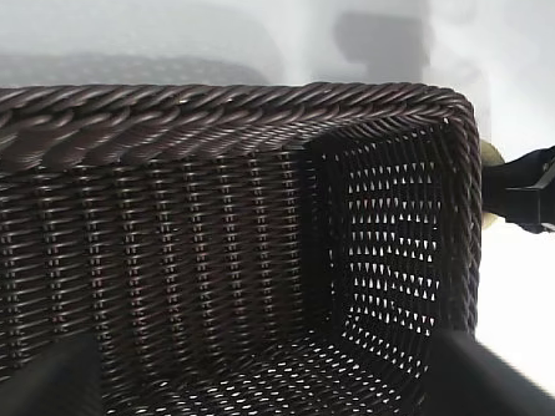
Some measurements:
In this picture, how far from the camera is the basket seen at x=187, y=280? In inches, please. Format: JSON
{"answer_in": 12.4}
Next: the spot at pixel x=429, y=79 or the spot at pixel x=217, y=264, which is closer to the camera? Format: JSON
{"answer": "spot at pixel x=217, y=264"}
closer to camera: the spot at pixel x=457, y=101 or the spot at pixel x=412, y=29? Format: JSON
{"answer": "spot at pixel x=457, y=101"}
How much distance separates the camera from the spot at pixel x=404, y=359? In inches, please. Format: JSON
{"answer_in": 12.8}
29 in — is the spot at pixel x=371, y=392 closer than that to the camera? Format: JSON
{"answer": true}
What's the distance to the spot at pixel x=157, y=344 from the camera position? In inches, please. Format: JSON
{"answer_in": 12.2}
what's the real distance the basket seen at x=187, y=280 to the spot at pixel x=457, y=101
In inches, please. Format: JSON
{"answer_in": 6.0}
